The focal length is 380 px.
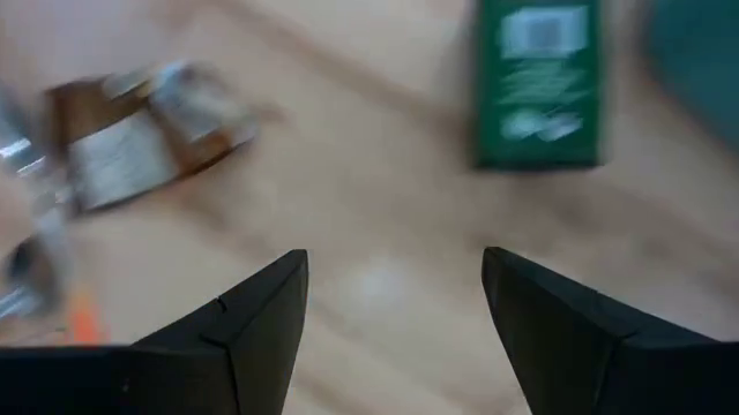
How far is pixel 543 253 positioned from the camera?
0.200 meters

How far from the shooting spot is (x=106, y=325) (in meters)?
0.224

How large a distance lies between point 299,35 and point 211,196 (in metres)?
0.104

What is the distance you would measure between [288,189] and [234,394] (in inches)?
6.21

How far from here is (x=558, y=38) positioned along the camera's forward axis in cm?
16.6

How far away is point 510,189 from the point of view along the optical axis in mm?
201

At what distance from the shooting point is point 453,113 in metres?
0.202

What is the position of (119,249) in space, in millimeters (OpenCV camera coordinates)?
(-147, 27, 222)

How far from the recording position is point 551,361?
0.247 feet

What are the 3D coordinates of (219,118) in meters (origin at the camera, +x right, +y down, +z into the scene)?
(-0.076, -0.045, 0.194)

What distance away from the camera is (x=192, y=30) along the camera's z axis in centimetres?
21.3

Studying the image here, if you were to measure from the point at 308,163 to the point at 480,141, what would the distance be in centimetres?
9.3

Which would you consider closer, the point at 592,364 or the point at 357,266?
the point at 592,364

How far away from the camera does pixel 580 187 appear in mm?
197

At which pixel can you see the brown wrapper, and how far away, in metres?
[151, 131], 0.191 metres

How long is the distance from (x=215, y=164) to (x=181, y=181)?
0.94 inches

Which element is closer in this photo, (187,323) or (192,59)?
(187,323)

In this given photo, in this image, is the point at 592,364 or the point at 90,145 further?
the point at 90,145
